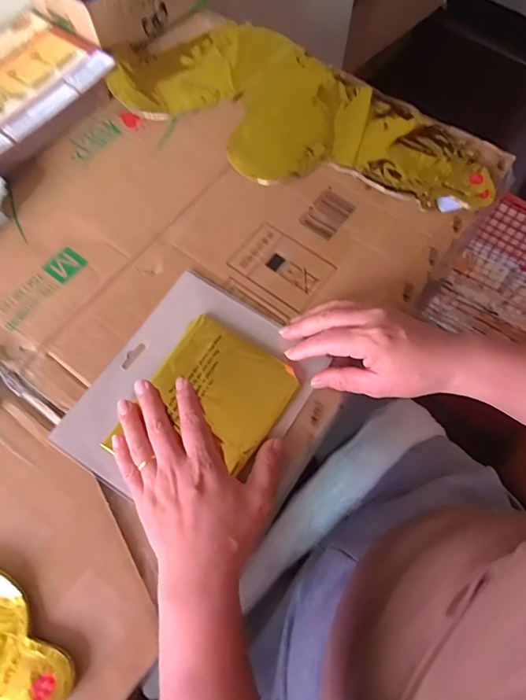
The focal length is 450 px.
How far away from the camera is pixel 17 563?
0.34 meters

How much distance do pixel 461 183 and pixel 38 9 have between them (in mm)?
564

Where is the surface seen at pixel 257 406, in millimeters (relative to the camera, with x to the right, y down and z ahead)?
(-5, 48, 387)

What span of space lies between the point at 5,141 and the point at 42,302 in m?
0.19

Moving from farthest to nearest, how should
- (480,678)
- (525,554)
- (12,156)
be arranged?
(12,156) → (525,554) → (480,678)

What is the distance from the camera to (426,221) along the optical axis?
0.48 m

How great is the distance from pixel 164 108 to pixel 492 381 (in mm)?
469

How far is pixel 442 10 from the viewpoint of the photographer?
1.70m

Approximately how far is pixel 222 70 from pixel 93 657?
618 mm

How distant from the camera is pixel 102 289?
435 mm

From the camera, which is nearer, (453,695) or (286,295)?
(453,695)

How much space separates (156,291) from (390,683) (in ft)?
1.24

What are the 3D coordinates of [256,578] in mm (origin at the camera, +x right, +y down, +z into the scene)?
(-8, 277, 546)

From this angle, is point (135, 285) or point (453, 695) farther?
point (135, 285)

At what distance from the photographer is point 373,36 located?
1596 mm

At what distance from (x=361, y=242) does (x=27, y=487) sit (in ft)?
1.26

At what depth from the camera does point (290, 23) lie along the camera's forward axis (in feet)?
4.05

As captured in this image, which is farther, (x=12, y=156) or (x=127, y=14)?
(x=127, y=14)

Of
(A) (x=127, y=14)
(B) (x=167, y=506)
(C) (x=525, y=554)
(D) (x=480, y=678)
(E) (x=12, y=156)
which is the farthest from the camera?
(A) (x=127, y=14)

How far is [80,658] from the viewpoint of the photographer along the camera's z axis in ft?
1.04

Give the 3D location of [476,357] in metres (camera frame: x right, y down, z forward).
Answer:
(0.166, 0.006, 0.349)

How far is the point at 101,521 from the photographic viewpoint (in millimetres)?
360

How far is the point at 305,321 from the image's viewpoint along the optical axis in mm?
395
